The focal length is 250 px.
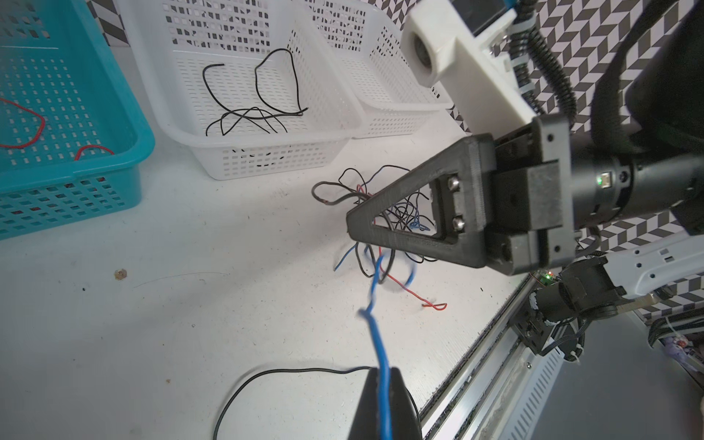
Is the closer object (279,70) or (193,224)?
(193,224)

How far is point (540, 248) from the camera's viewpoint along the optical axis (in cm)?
11.7

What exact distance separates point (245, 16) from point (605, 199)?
63.8 cm

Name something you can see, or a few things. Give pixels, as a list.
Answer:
- loose black cable (305, 370)

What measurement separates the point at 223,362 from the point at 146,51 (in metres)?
0.349

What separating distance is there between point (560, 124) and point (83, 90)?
544 mm

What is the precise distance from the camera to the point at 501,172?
0.122m

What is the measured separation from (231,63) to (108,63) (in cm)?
27.8

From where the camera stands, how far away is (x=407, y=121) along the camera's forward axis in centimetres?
54.5

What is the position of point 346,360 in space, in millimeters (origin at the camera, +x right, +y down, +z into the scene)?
(-41, 147, 321)

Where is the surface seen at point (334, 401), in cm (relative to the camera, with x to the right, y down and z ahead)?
(-5.2, 18.1, 29.4)

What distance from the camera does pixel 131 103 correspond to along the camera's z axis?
0.258 meters

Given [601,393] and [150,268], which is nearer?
[150,268]

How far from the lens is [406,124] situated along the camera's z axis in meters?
0.556

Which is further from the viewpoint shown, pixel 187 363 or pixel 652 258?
pixel 652 258

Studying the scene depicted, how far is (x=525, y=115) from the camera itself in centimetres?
12.6

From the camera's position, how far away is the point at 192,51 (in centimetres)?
46.9

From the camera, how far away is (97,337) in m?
0.243
